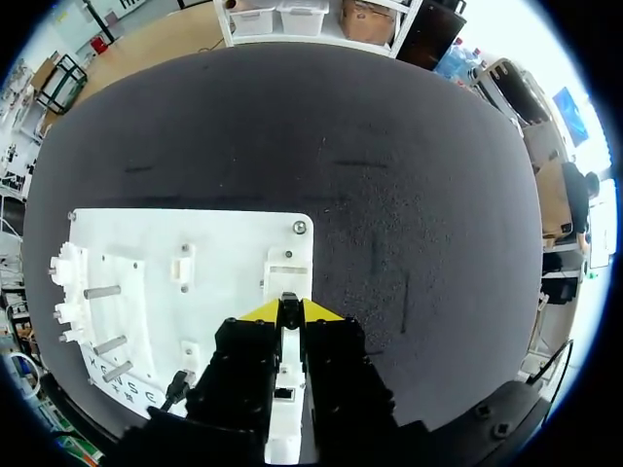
the spot at (183, 73) z-depth	169 millimetres
the spot at (374, 363) z distance from camera	141 millimetres
range to the spot at (211, 118)	162 millimetres
